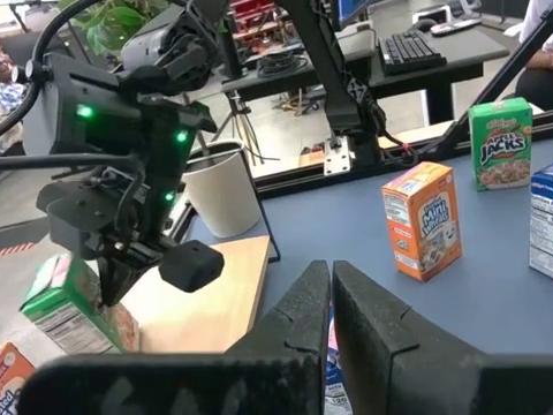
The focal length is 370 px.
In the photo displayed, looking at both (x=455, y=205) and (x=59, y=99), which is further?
(x=455, y=205)

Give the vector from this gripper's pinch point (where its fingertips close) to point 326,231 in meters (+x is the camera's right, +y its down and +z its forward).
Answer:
(0.063, 0.017, 0.473)

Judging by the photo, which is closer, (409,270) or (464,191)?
(409,270)

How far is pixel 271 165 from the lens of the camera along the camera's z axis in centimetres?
84.8

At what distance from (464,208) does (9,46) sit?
4.625 metres

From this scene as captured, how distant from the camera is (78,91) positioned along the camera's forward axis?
0.887 feet

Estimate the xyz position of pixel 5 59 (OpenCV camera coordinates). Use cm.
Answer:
(-269.6, -147.4, 384.1)

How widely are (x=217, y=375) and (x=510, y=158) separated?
58.8 centimetres

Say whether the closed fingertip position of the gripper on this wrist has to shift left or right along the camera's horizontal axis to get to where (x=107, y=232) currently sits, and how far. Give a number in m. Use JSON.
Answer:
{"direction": "left", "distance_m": 0.149}

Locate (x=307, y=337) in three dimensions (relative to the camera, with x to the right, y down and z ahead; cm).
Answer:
(0.5, 2.2, 6.2)

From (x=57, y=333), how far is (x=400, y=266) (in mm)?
368

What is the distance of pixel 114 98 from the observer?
0.294m

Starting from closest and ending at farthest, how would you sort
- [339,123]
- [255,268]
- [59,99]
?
1. [59,99]
2. [255,268]
3. [339,123]

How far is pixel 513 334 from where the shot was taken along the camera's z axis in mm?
342

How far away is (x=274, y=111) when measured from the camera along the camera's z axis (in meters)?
3.993

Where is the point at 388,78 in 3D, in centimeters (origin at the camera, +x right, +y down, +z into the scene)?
(30.2, -34.4, 98.5)

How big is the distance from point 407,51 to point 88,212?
0.984m

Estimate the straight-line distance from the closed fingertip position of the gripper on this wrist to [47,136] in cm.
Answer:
24.8

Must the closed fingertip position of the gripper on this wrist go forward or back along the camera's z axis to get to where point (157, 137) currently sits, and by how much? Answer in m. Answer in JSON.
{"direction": "forward", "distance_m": 0.215}

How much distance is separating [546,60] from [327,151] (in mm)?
866

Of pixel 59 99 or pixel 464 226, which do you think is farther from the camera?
pixel 464 226

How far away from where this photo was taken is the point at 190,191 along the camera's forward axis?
2.000ft

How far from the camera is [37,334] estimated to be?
6.460ft

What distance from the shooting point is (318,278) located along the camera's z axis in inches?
3.54

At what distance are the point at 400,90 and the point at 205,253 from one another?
833mm

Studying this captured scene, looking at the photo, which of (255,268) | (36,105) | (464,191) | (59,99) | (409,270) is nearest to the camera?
(59,99)

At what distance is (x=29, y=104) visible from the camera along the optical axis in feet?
0.929
